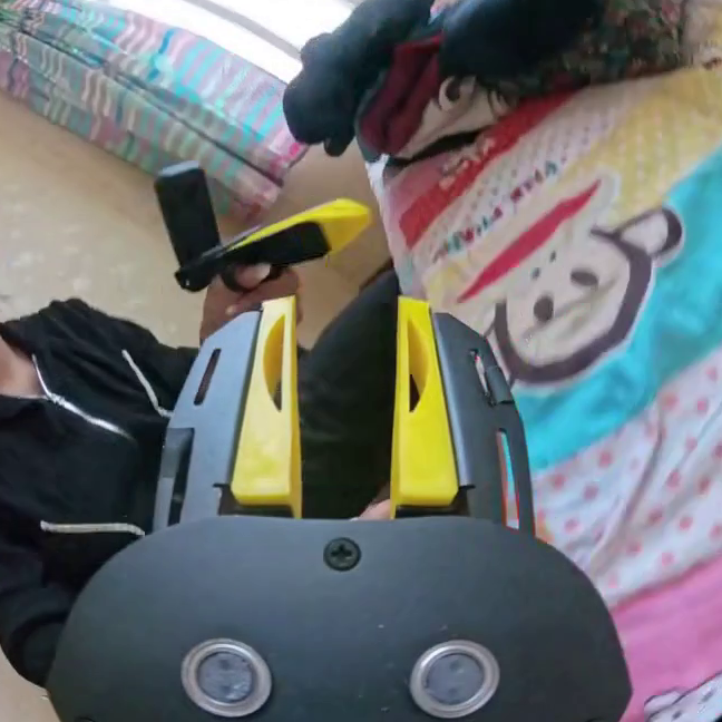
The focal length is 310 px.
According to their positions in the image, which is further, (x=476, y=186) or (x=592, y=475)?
(x=476, y=186)

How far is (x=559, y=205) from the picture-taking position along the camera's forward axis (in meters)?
0.214

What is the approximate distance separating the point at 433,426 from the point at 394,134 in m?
0.511

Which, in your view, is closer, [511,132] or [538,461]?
[538,461]

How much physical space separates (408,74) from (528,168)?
23.0 cm

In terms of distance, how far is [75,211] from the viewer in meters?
0.767

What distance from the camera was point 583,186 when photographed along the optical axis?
0.197 meters

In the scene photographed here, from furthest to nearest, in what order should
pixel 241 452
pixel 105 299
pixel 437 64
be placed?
pixel 105 299
pixel 437 64
pixel 241 452

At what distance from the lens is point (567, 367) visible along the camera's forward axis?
0.175m

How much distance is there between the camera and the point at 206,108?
851 mm

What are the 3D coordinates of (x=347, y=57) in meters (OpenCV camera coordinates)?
(-0.012, -0.403, 0.289)

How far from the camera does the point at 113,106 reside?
719mm

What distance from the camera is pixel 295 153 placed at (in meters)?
1.089

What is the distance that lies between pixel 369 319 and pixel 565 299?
28.6 cm

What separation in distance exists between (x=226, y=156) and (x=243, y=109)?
0.215 m

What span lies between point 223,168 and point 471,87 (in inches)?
41.32

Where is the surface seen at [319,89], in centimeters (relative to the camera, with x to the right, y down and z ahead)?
(-5.6, -38.6, 33.4)

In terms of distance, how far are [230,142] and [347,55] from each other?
939mm

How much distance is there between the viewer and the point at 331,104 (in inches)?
14.38

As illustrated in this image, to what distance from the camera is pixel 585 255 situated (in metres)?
0.183

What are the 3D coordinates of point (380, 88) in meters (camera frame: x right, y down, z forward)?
(0.035, -0.389, 0.338)

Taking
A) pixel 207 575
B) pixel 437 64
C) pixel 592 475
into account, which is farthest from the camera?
pixel 437 64

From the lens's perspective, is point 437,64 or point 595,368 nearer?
point 595,368
